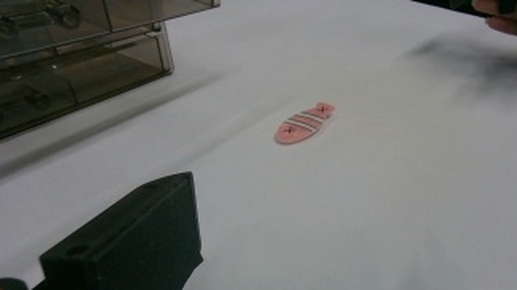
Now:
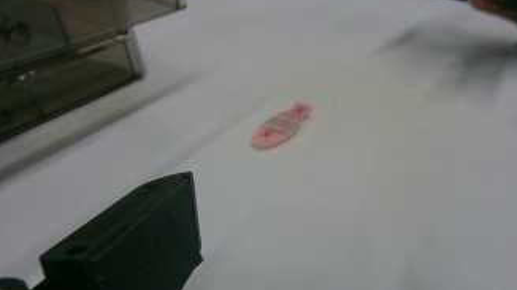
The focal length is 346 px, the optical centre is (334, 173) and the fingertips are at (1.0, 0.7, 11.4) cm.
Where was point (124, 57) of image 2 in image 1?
[155, 53]
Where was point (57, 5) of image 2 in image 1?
out of view
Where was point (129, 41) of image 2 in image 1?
[161, 38]
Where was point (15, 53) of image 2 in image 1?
[64, 36]
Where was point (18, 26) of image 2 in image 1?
[71, 9]
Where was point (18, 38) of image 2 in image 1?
[69, 21]
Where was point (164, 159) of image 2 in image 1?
[188, 150]
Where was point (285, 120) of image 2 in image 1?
[308, 118]
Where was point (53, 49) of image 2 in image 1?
[95, 36]
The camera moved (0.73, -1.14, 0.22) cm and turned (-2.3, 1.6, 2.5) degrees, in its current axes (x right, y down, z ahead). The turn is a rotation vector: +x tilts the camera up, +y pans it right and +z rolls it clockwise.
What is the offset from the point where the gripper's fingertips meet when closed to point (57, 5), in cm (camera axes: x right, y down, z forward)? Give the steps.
In image 1: out of view, so can't triangulate
Depth ≈ 15.9 cm
Right of the camera ≈ -12.9 cm
Down from the camera ≈ -7.8 cm
Offset = (right, down, depth) − fingertips = (-12.9, -7.8, 15.9) − (1.0, 0.7, 11.4) = (-13.9, -8.5, 4.5) cm
Between the fingers? no
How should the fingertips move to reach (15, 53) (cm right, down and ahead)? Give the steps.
In image 1: (64, 36)
Lens distortion: small
Corrected for the turn = (64, 36) rotated by (2.3, -1.6, -2.5) degrees = (37, 29)
Parallax in y = 29 − 53 = -24 px
Pixels from centre = 29 − 173 = -144 px
Depth = (focal length × move down − pixels from centre × move ahead) / parallax = (346 × (-1.14) − (-144) × 0.22) / (-24) = (-394.44 − (-31.68)) / (-24) = -362.76 / (-24) = 15.1 cm
Right of the camera ≈ -14.1 cm
Down from the camera ≈ -5.3 cm
Offset = (right, down, depth) − fingertips = (-14.1, -5.3, 15.1) − (1.0, 0.7, 11.4) = (-15.1, -6.0, 3.7) cm
Between the fingers? no
